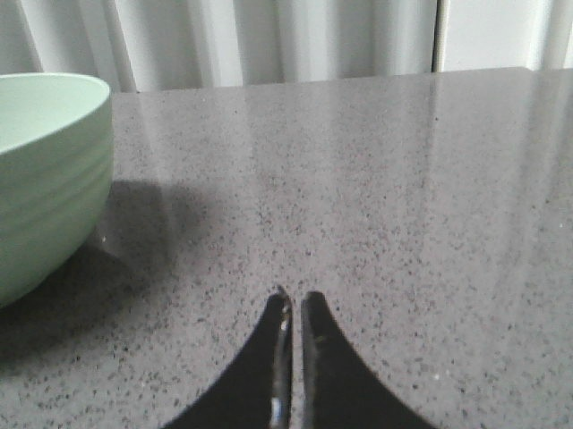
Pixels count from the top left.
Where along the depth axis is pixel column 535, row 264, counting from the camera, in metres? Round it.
around 0.24 metres
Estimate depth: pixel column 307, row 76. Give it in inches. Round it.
around 25 inches
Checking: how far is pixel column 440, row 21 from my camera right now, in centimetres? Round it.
around 59 centimetres
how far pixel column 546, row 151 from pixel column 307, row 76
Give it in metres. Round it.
around 0.36 metres
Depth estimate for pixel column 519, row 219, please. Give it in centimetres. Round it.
around 27 centimetres
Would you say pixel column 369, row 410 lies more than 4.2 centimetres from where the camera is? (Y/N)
Y
